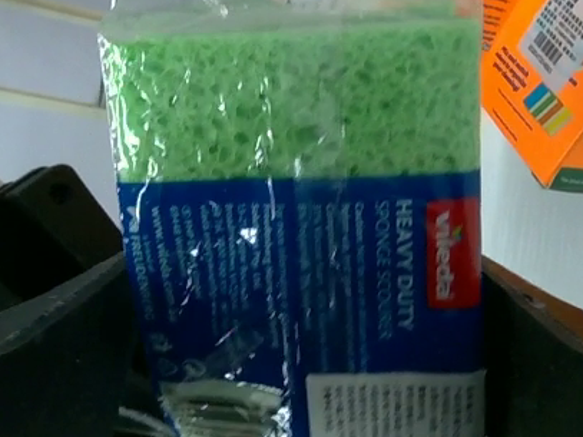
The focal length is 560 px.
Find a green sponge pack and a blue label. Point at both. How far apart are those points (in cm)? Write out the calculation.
Green sponge pack: at (294, 121), depth ≈ 9.8 cm
Blue label: at (275, 282), depth ≈ 10.5 cm
Offset in the image plane ≈ 3.0 cm
Depth offset = 10.5 - 9.8 = 0.7 cm
Distance = sqrt(offset in the image plane^2 + depth offset^2) = sqrt(3.0^2 + 0.7^2) = 3.1 cm
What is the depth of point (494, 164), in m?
0.312
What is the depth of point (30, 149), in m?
0.713
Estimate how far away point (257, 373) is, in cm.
11.0
